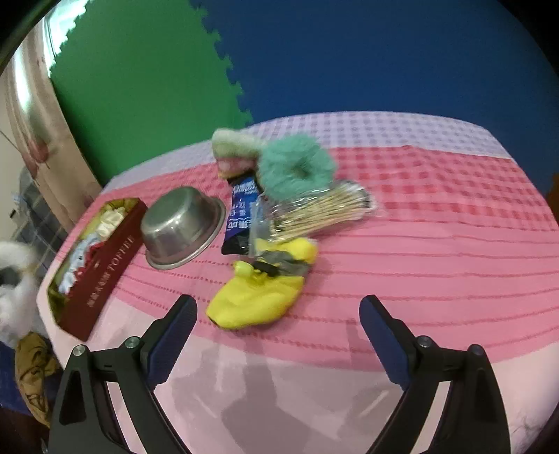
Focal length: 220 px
Q: Q: distance between point (272, 177) and point (227, 155)? In cm, please.
A: 7.6 centimetres
Q: Estimate the camera's range to point (365, 392). In cm, please.
A: 10.5 centimetres
Q: hey which is further back, point (211, 416) or point (227, 155)
A: point (227, 155)
